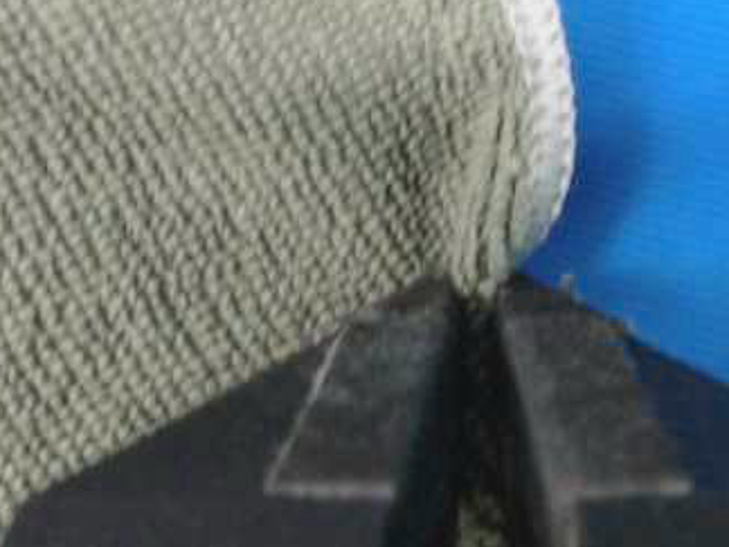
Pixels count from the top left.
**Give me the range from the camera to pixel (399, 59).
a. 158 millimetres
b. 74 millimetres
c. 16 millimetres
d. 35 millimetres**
a

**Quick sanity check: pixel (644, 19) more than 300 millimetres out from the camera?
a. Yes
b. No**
b

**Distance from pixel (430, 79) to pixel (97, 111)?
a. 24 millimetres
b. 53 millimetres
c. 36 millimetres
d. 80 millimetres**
c

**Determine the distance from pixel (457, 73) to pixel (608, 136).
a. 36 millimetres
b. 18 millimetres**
b

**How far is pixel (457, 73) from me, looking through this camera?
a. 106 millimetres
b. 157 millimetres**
b

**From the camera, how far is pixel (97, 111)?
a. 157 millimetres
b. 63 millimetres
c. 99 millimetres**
a

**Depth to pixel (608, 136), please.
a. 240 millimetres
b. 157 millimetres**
b

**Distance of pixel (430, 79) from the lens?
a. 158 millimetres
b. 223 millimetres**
a

